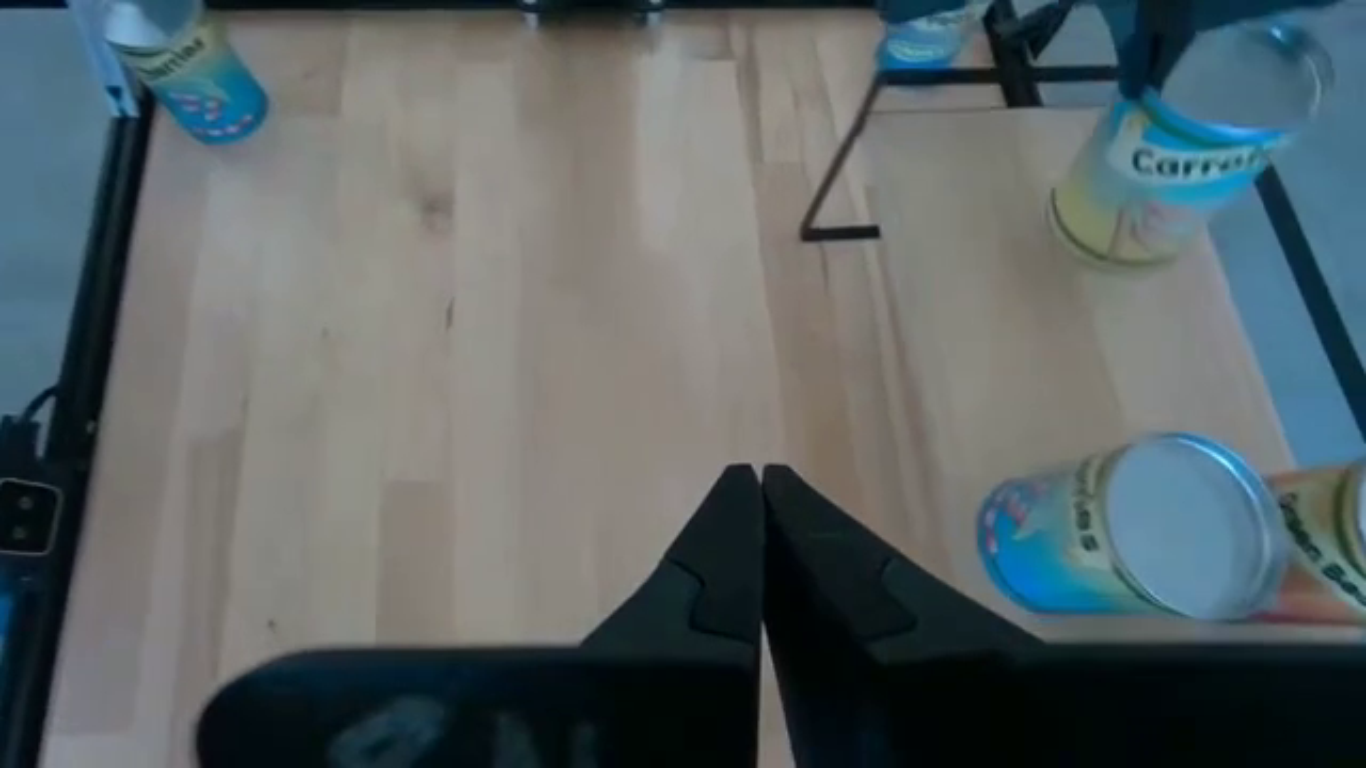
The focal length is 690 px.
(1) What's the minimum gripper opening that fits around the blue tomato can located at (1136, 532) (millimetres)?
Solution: 66
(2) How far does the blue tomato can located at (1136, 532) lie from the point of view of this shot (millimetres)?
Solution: 249
